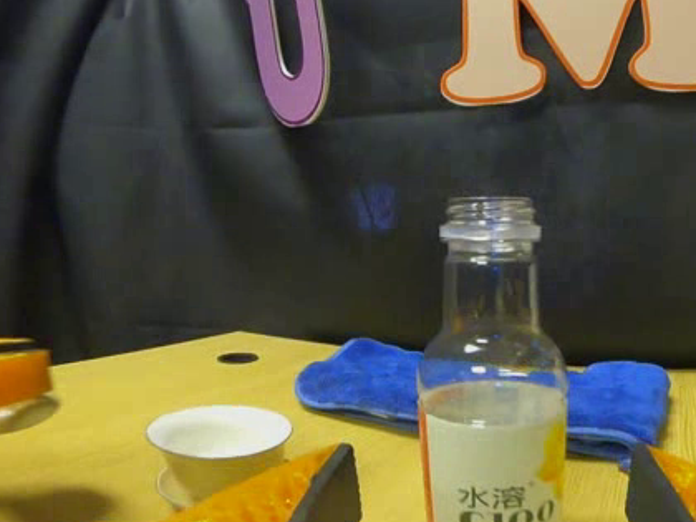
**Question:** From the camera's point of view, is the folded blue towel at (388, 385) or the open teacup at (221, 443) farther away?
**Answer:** folded blue towel

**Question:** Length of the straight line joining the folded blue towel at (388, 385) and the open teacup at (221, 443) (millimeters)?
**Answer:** 203

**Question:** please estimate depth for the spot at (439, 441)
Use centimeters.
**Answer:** 19.6

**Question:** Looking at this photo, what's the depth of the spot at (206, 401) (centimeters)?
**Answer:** 51.9

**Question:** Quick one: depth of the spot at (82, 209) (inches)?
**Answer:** 31.8

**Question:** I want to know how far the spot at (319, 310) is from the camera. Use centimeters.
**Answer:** 75.8

